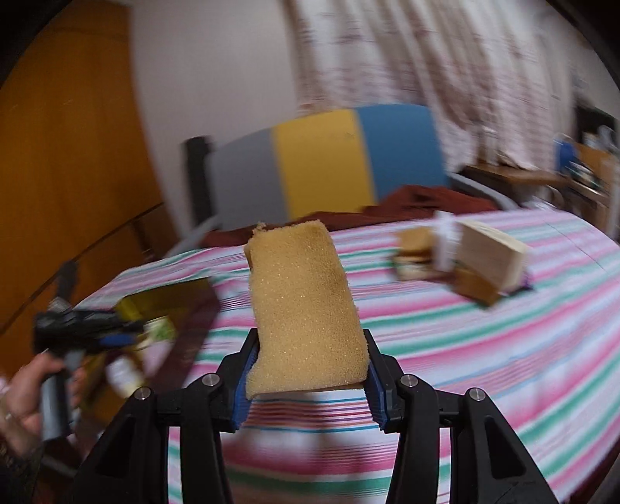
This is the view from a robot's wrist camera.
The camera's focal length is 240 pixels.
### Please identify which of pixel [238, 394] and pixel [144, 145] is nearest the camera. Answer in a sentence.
That's pixel [238, 394].

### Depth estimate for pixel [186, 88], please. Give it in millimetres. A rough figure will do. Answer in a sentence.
Pixel [186, 88] sits about 979 mm away.

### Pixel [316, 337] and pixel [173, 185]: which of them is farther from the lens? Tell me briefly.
Pixel [173, 185], by depth.

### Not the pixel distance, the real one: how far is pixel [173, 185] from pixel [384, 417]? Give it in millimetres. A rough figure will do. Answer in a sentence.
I'd say 1668 mm.

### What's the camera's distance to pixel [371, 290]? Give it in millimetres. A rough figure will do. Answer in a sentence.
The camera is 323 mm from pixel [371, 290].

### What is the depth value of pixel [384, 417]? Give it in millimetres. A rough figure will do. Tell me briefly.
Depth: 63 mm.

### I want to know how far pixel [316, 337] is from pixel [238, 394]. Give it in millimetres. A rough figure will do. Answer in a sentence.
That's roughly 42 mm.

